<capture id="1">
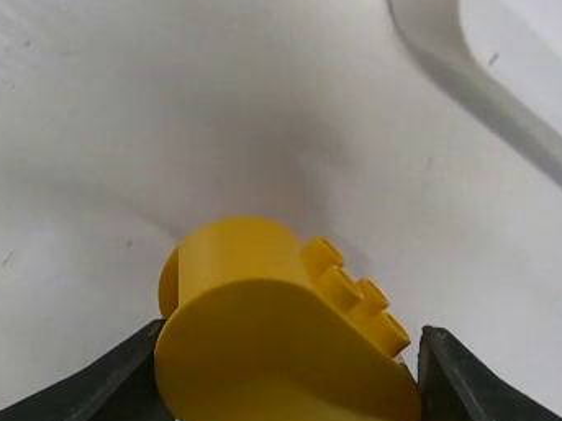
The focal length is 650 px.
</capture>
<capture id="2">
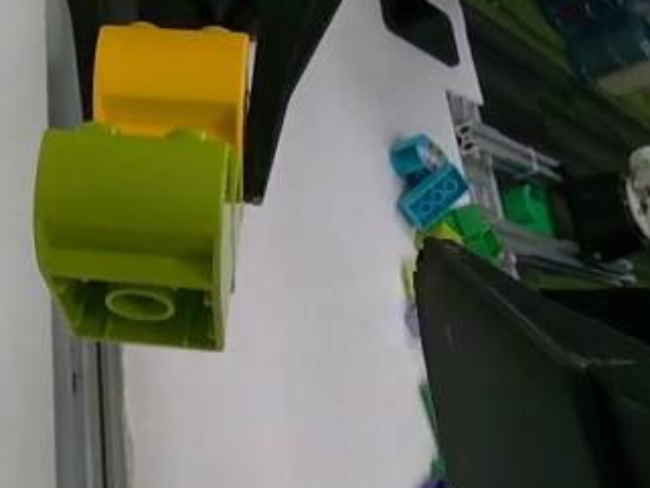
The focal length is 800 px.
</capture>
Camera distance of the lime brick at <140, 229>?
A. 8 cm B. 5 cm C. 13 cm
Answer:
C
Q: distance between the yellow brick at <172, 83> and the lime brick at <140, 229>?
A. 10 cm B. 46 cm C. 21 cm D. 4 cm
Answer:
D
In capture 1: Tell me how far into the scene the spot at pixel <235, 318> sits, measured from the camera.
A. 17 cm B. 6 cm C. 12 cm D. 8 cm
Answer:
C
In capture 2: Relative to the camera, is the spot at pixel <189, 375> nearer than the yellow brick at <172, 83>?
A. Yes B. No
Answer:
B
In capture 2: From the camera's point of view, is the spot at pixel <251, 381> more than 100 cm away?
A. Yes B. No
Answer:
B
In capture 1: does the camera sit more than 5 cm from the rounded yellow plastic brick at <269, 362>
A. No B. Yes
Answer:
B
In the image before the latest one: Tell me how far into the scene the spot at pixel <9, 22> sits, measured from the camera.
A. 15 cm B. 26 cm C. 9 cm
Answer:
A
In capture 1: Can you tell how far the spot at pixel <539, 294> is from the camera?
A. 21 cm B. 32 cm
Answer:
A
